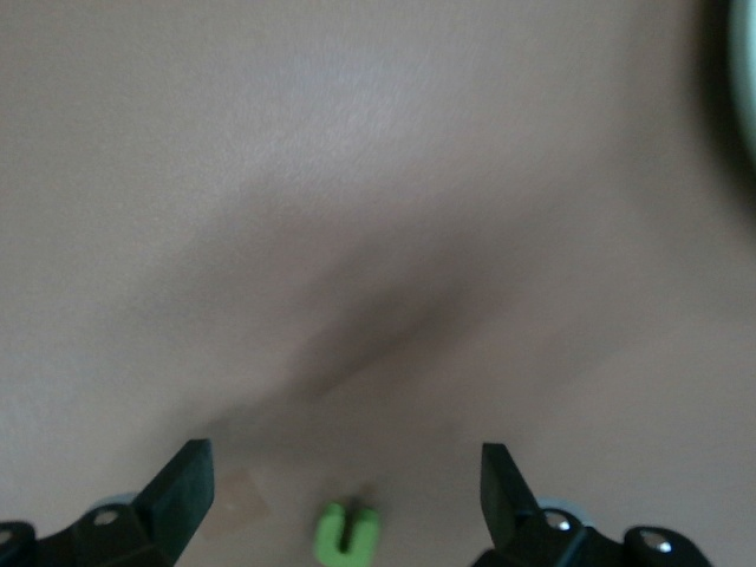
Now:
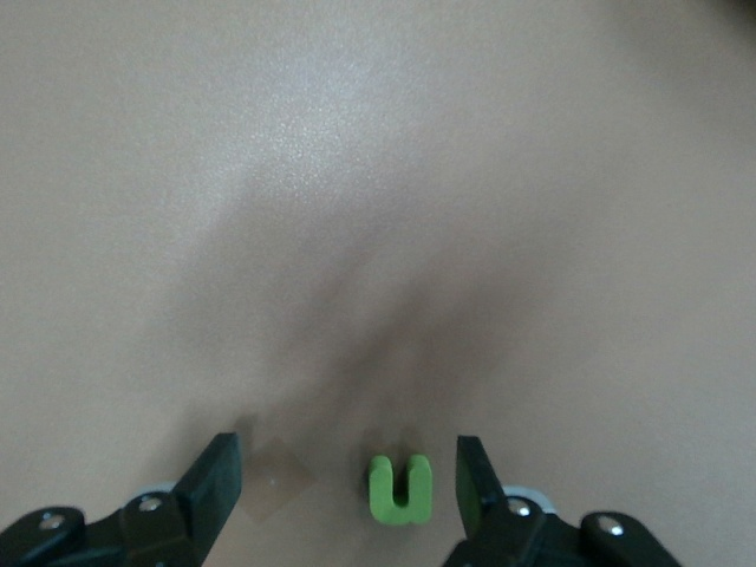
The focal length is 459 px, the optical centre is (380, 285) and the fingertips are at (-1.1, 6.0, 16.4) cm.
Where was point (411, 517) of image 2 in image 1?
[352, 565]
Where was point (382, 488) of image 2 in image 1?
[330, 534]
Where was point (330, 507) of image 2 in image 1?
[278, 539]
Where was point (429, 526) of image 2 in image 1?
out of view
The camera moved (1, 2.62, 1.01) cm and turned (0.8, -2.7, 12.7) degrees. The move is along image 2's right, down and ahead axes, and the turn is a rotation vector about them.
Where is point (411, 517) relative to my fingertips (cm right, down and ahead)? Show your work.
In image 1: (352, 565)
Lens distortion: small
With the camera's turn undone = (352, 565) rotated by (-0.8, 2.7, -12.7) degrees = (437, 571)
Shift in y = 571 − 517 = 54 px
Pixels from centre = 571 − 285 = 286 px
Depth = (focal length × move down − pixels from centre × move ahead) ÷ shift = (459 × 2.62 − 286 × 1.01) ÷ 54 = (1202.58 − 288.86) ÷ 54 = 913.72 ÷ 54 = 16.9 cm
Right of the camera ≈ 1.1 cm
Down from the camera ≈ 8.7 cm
From the fingertips = (right, down, depth) − fingertips = (1.1, 8.7, 16.9) − (-1.1, 6.0, 16.4) = (2.2, 2.7, 0.5) cm
Would closing now pinch that exact spot? no
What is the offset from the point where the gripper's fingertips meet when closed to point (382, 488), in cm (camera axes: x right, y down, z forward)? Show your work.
In image 1: (330, 534)
Lens distortion: small
With the camera's turn undone = (330, 534) rotated by (-0.8, 2.7, -12.7) degrees = (408, 545)
Shift in y = 545 − 488 = 57 px
Pixels from centre = 545 − 285 = 260 px
Depth = (focal length × move down − pixels from centre × move ahead) ÷ shift = (459 × 2.62 − 260 × 1.01) ÷ 57 = (1202.58 − 262.6) ÷ 57 = 939.98 ÷ 57 = 16.5 cm
Right of the camera = (x − centre x) × depth ÷ focal length = (382 − 380) × 16.5 ÷ 459 = 0.1 cm
Down from the camera = (y − centre y) × depth ÷ focal length = (488 − 285) × 16.5 ÷ 459 = 7.3 cm
From the fingertips = (right, down, depth) − fingertips = (0.1, 7.3, 16.5) − (-1.1, 6.0, 16.4) = (1.2, 1.3, 0.1) cm
Would closing now pinch that exact spot? maybe
